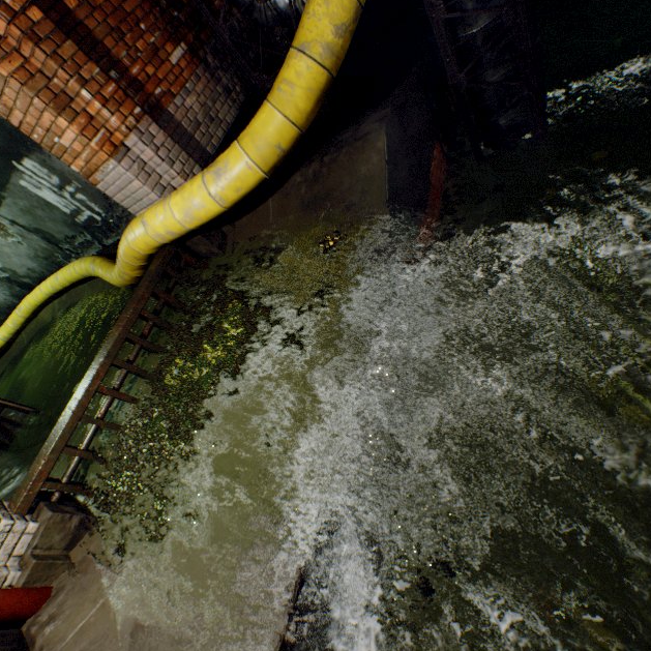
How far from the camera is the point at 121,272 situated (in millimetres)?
4779

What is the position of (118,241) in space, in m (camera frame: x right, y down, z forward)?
(-3.81, -1.54, 6.07)

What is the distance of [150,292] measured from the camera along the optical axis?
3748 mm

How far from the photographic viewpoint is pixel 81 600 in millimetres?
2333

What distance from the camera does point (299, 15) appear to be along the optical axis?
338cm

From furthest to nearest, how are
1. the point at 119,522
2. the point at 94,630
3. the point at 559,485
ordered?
the point at 559,485
the point at 119,522
the point at 94,630

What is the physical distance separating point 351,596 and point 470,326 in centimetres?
379

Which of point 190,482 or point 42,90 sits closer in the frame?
point 190,482

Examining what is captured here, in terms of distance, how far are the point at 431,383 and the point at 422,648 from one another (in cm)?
245

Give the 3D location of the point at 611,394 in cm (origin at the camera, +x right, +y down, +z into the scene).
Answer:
(454, 110, 529)

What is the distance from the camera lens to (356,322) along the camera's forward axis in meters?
2.96

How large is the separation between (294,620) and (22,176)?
6.91 meters

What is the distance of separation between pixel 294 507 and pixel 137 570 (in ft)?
4.48

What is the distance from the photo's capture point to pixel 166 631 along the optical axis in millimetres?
1904

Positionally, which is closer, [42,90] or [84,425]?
[42,90]

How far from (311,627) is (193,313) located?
336 cm

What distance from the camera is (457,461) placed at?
4600 millimetres

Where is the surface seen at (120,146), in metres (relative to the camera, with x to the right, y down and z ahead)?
(-2.12, -1.85, 3.41)

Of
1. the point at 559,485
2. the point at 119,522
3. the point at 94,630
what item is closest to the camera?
the point at 94,630

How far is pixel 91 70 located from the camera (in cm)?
311

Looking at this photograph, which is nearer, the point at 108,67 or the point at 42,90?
the point at 42,90

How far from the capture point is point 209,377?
3.42 metres

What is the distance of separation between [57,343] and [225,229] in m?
6.71
